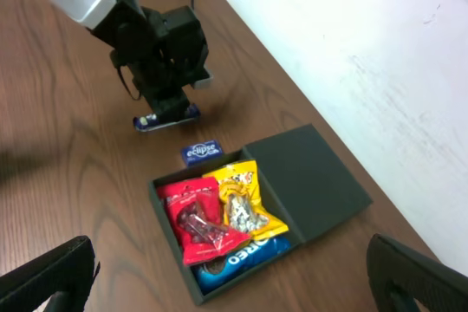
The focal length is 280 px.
Question: Of the lid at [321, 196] and the yellow packet at [247, 217], how many sit further right in the photo than the yellow packet at [247, 217]: one or none?
Answer: one

Question: With the camera held level facing north, which way from centre lies the lid, east or west?
Answer: east

